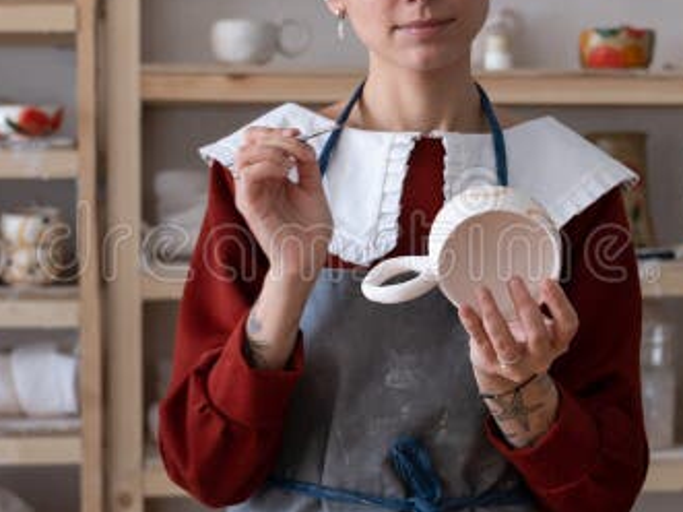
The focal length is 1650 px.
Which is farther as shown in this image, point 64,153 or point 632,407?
point 64,153

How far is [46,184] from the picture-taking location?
3196 mm

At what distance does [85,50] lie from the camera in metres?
2.84

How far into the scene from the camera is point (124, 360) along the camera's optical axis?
2.89m

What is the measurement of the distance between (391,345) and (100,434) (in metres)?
1.35

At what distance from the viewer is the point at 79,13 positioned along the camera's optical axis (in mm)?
2830

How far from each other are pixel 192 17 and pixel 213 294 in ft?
5.60

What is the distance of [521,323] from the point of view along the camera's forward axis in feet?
4.40

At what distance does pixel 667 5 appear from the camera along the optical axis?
3294 mm

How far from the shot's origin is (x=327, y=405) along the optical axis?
5.29ft

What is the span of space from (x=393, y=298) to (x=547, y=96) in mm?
1578

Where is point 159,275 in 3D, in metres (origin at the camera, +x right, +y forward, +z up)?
(-0.32, 2.91, -0.03)

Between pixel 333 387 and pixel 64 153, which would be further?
pixel 64 153

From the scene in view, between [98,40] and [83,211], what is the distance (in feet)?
1.22

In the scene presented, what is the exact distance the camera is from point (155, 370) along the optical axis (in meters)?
3.17

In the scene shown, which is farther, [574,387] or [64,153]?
[64,153]

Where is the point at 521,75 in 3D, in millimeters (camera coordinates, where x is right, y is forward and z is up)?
(313, 2874, 315)

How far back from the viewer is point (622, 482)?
1552 mm

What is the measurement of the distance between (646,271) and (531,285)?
1485mm

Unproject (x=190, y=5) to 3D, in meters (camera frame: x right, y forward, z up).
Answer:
(-0.30, 3.23, 0.49)

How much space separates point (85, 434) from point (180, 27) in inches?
33.7
